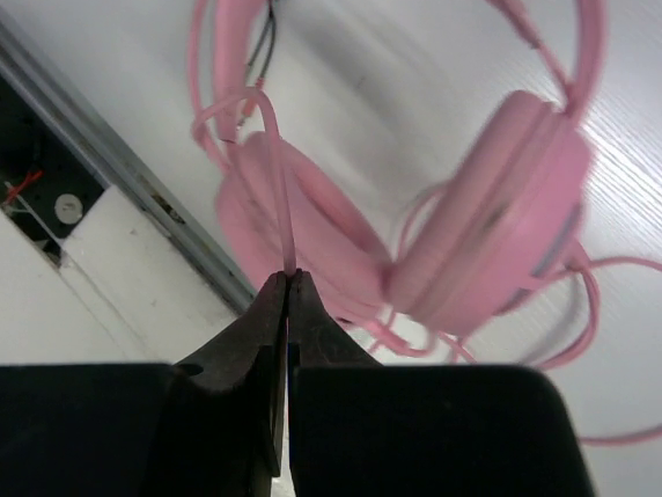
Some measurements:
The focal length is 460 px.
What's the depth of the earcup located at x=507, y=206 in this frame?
Approx. 6.3 inches.
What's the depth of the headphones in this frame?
Approx. 6.4 inches.
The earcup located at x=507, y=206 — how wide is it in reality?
Approx. 1.9 inches.
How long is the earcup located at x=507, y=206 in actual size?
Approx. 3.6 inches.
